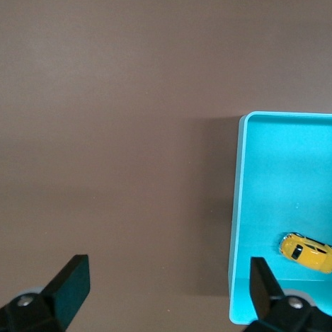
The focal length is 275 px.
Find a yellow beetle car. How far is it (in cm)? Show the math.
Location: (309, 252)
Edge pixels: (305, 266), (314, 240)
Size in pixels = √((314 - 305)² + (266 - 240)²) = 28 px
Real size ≈ 4.7 cm
Depth = focal length · real size / size in pixels = 275 · 4.7 / 28 = 46.2 cm
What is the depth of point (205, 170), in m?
0.466
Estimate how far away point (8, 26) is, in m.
0.423
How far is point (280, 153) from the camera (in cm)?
45.8
